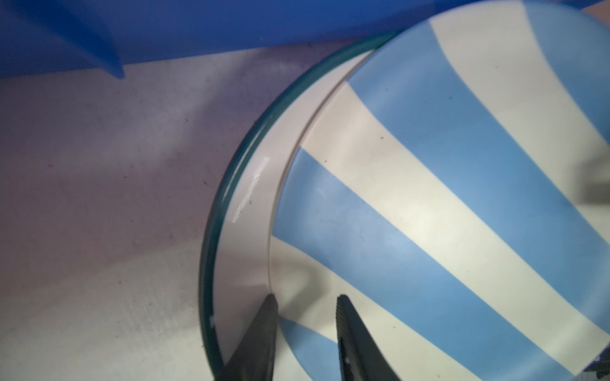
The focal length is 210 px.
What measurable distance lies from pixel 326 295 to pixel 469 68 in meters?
0.108

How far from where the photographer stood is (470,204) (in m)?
0.103

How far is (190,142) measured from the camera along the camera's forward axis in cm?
9.8

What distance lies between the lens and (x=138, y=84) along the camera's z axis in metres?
0.089

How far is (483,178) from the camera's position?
100 millimetres

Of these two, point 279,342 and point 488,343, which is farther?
point 488,343

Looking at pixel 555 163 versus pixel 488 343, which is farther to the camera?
pixel 488 343

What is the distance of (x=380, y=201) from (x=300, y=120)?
4.9 centimetres

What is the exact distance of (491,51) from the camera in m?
0.082

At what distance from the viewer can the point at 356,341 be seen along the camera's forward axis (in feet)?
0.217

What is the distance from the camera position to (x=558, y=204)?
106mm

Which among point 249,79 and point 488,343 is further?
point 488,343

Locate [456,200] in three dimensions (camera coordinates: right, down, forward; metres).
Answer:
(0.071, 0.006, 0.102)

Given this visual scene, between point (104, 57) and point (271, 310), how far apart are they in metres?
0.098

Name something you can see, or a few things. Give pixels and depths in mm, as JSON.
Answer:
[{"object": "white plate", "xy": [251, 197], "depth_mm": 82}]

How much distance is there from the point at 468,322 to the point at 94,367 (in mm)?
190

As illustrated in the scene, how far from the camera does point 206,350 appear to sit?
86 mm

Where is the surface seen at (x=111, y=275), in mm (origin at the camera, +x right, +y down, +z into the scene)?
(-89, 38, 97)
